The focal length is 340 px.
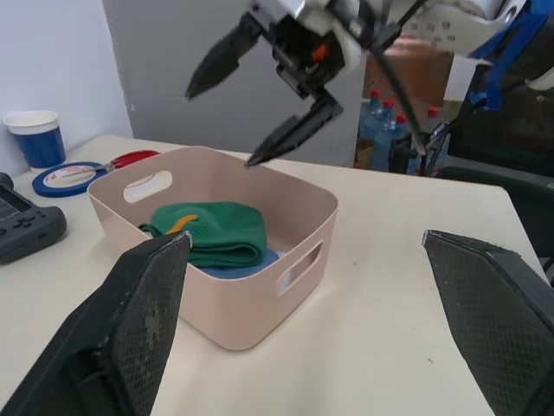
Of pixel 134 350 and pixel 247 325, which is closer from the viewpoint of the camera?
pixel 134 350

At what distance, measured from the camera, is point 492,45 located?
267mm

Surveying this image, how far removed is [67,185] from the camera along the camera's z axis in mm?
597

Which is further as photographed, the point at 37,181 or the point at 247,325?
the point at 37,181

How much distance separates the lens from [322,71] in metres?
0.252

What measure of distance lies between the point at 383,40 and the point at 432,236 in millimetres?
171

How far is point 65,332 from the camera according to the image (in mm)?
58

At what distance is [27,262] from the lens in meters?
0.421

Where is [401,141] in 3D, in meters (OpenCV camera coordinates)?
(0.326, -0.174, 0.894)

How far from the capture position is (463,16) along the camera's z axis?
248mm

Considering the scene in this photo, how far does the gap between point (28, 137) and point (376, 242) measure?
2.025 feet

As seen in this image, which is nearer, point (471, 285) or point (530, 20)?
point (471, 285)

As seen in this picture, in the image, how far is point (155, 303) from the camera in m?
0.072

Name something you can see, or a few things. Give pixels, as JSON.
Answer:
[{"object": "red ring", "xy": [135, 159]}]

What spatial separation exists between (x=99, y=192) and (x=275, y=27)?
0.265 m

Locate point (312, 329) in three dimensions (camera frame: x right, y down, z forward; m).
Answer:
(0.034, 0.116, 0.323)

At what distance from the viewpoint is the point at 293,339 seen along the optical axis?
0.315 metres

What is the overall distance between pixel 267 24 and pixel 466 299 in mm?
222
